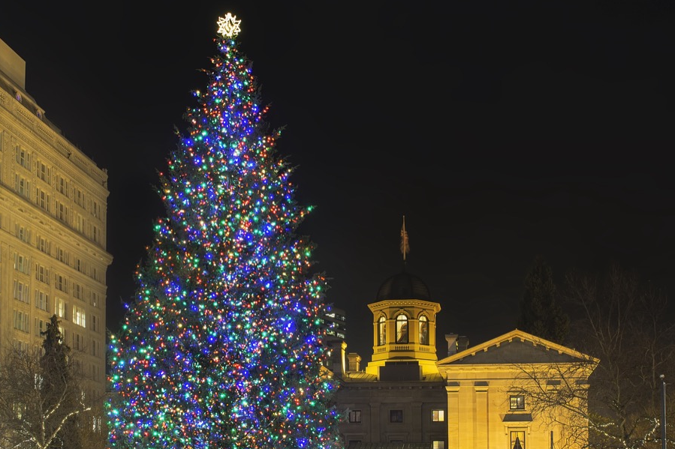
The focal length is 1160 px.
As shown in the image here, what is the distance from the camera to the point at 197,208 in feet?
110

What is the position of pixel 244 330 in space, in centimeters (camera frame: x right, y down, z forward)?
(-264, 302, 3289)

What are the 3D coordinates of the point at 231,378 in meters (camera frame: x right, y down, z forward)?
(-2.97, 4.34, 32.57)

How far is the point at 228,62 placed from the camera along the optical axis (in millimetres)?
35661

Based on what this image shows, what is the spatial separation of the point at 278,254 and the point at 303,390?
3.98m

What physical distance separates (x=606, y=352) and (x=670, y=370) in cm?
959

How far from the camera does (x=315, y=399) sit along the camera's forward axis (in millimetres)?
33656

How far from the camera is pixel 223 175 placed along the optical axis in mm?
33816

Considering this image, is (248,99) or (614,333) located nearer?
(248,99)

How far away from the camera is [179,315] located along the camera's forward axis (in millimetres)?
32890

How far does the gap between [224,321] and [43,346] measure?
49462 mm

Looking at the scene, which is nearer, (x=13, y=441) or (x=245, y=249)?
(x=245, y=249)

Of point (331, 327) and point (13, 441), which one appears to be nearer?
point (331, 327)

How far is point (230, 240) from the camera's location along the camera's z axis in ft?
110

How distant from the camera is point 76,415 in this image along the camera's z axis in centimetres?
7965

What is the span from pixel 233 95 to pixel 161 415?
9776mm

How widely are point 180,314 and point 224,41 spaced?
8898mm

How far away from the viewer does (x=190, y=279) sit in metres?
33.1

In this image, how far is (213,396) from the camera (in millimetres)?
32449

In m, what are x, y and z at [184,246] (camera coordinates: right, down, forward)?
(-4.41, 0.65, 33.53)

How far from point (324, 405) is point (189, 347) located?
440 cm
